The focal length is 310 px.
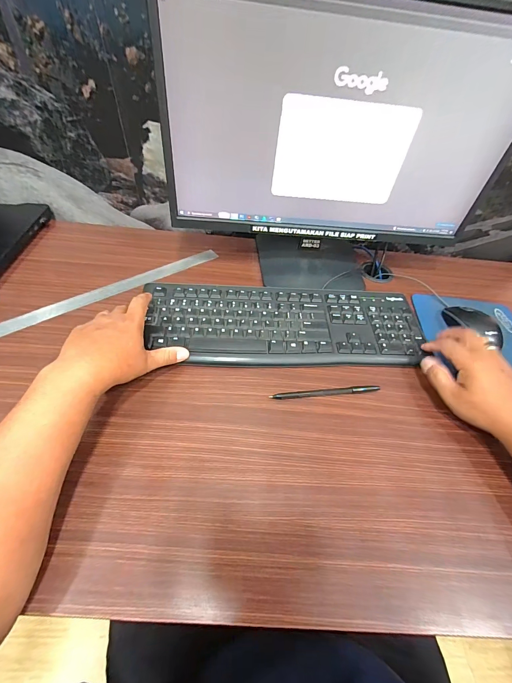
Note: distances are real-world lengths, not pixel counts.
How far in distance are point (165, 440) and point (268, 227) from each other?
36.9cm

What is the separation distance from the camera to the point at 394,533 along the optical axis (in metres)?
0.309

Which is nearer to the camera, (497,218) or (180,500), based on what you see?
(180,500)

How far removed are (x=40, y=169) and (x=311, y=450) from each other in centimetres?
68.7

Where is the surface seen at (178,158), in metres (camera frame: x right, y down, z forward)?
(-0.110, -0.259, 0.433)

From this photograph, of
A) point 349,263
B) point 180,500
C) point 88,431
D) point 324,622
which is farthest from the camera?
point 349,263

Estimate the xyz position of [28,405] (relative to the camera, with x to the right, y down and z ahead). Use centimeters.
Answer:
(-20.5, 5.8, 27.6)

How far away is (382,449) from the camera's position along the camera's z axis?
1.205 feet

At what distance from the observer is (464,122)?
0.425 m

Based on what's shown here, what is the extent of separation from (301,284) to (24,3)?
1.778ft

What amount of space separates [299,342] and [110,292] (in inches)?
12.61

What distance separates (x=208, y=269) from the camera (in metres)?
0.557

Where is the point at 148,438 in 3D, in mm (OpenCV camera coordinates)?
(-126, 112, 356)

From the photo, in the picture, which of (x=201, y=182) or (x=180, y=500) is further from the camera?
(x=201, y=182)

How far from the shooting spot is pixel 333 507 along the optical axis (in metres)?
0.321

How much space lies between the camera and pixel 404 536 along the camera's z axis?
0.307 m

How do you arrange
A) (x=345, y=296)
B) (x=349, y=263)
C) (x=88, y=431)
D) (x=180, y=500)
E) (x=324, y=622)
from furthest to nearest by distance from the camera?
(x=349, y=263) > (x=345, y=296) > (x=88, y=431) > (x=180, y=500) > (x=324, y=622)

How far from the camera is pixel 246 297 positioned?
0.490 metres

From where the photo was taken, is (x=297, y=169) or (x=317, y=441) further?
(x=297, y=169)

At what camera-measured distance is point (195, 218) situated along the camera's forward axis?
498mm

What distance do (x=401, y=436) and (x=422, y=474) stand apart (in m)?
0.046

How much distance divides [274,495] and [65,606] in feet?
0.659

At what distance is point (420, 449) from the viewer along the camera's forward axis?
14.66 inches
